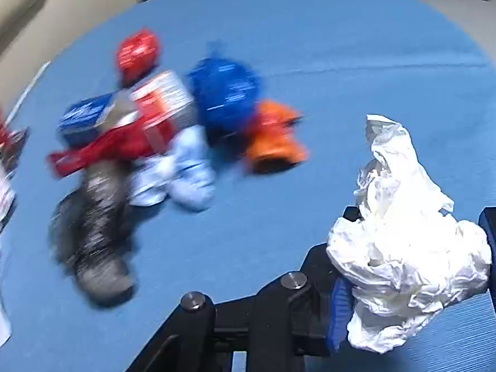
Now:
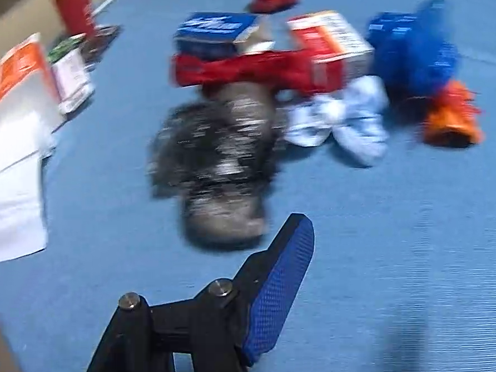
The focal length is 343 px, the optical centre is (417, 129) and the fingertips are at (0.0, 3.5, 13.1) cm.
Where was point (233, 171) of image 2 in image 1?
[97, 241]
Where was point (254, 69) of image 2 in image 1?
[104, 148]
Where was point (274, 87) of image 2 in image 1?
[121, 159]
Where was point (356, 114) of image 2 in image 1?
[181, 165]
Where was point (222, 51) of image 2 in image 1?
[92, 135]
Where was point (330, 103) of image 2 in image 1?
[161, 162]
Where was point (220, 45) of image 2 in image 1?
[89, 131]
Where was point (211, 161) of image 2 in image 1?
[82, 236]
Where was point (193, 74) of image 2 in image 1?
[69, 164]
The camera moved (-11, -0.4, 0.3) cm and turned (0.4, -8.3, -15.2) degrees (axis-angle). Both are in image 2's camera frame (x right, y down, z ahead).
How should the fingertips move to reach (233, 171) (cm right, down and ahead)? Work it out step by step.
In image 1: (97, 241)
Lens distortion: too large to triangulate
Depth by eye ~ 18.2 cm
Right of the camera ~ -10.9 cm
Down from the camera ~ 2.5 cm
From the fingertips = (right, down, depth) - fingertips = (-10.9, 2.5, 18.2) - (0.0, 3.5, 13.1) = (-10.9, -1.0, 5.1) cm
If I closed now, would that point be between the fingertips? no
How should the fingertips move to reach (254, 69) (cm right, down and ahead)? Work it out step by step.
In image 1: (104, 148)
Lens distortion: too large to triangulate
Depth by eye ~ 23.0 cm
Right of the camera ~ -12.0 cm
Down from the camera ~ -4.5 cm
From the fingertips = (right, down, depth) - fingertips = (-12.0, -4.5, 23.0) - (0.0, 3.5, 13.1) = (-12.0, -8.0, 9.9) cm
If I closed now, would that point be between the fingertips? no
